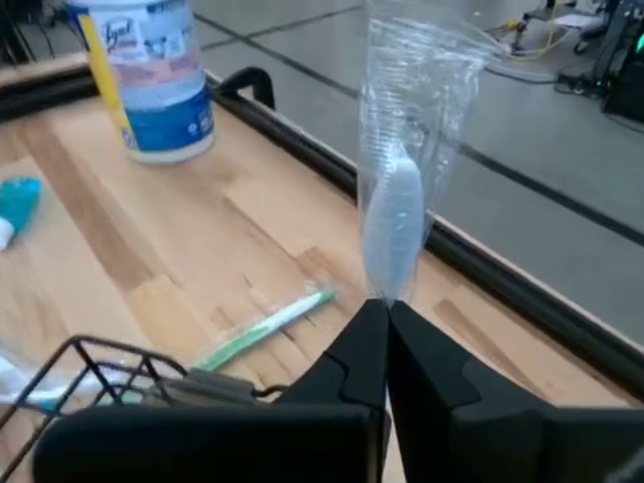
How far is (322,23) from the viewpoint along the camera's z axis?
3516mm

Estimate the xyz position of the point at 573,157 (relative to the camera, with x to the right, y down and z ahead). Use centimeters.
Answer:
(122.2, -40.7, 205.3)

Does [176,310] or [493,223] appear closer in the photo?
[176,310]

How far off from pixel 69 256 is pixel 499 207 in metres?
1.712

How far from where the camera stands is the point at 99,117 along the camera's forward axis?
0.580 m

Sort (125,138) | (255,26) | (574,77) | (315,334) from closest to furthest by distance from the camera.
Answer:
1. (315,334)
2. (125,138)
3. (574,77)
4. (255,26)

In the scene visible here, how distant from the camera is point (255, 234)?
0.411m

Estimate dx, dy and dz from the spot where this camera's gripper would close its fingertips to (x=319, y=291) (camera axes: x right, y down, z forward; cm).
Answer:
(-1.7, 2.2, 24.7)

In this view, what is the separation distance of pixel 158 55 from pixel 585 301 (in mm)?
1486

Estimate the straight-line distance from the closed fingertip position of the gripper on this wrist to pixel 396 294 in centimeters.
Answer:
0.9

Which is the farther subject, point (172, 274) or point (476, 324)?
point (172, 274)

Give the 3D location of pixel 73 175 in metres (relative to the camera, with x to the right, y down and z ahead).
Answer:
(-0.270, -0.072, 0.486)

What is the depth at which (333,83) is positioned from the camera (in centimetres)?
269.4

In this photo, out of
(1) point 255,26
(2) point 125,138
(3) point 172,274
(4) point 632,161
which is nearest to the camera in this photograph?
(3) point 172,274

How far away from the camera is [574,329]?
307 millimetres

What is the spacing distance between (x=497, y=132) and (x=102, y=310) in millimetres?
2274

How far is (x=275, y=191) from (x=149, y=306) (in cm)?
17.3

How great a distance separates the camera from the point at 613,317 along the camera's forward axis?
1362 millimetres

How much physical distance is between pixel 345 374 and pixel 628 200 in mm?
2181

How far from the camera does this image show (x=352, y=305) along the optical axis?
0.347 metres

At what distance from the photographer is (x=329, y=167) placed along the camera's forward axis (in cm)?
46.2

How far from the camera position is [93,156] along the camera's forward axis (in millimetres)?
513

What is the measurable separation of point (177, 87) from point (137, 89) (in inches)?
1.47

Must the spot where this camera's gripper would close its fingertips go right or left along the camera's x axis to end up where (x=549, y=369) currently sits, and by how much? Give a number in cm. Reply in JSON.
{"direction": "right", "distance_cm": 14.5}

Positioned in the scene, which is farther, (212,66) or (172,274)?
(212,66)

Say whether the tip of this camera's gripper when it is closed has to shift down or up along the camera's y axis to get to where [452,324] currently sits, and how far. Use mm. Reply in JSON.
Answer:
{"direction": "down", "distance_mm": 45}

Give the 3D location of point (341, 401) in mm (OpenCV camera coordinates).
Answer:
(3, 22, 60)
